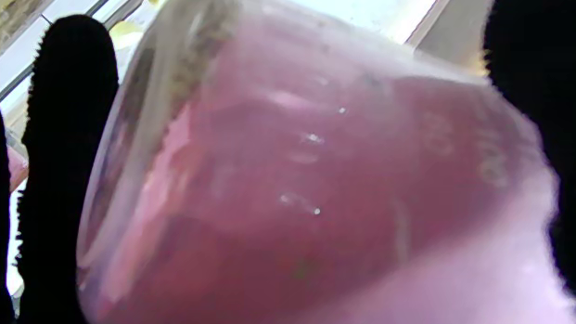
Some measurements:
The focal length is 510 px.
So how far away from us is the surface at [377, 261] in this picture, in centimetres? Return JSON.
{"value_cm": 8.7}
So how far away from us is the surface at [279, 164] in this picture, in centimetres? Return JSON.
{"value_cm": 7.9}
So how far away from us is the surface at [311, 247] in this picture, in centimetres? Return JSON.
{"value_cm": 8.4}
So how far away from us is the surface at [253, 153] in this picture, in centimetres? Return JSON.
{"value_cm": 7.7}
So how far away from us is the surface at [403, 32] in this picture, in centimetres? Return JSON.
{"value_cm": 74.5}
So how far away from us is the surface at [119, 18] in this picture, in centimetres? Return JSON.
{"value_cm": 60.4}
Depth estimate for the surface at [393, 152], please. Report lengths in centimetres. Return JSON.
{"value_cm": 8.7}
